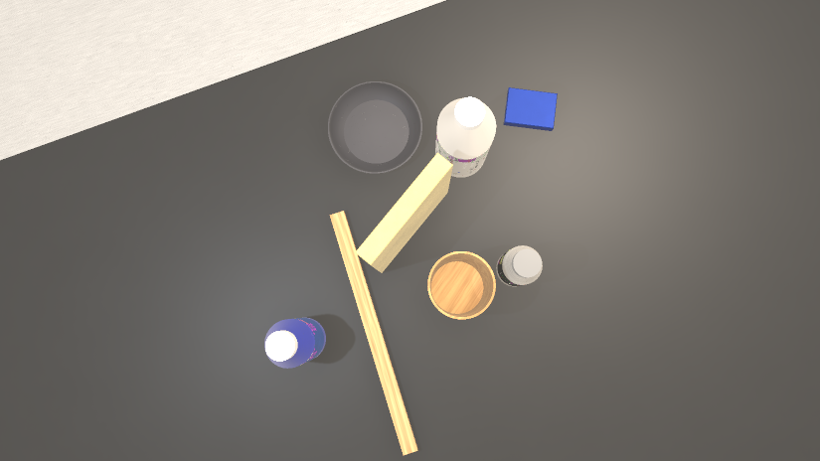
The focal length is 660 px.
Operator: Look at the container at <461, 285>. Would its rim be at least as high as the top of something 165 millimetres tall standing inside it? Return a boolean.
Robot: False
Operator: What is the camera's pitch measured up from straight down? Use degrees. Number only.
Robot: 7
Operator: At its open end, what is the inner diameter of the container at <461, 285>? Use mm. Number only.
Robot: 67
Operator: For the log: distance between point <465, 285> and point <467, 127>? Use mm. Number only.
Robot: 222
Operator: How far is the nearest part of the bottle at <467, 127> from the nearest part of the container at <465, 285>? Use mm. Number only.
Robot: 99
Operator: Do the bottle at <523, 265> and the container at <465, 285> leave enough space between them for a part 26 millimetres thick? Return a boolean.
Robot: False
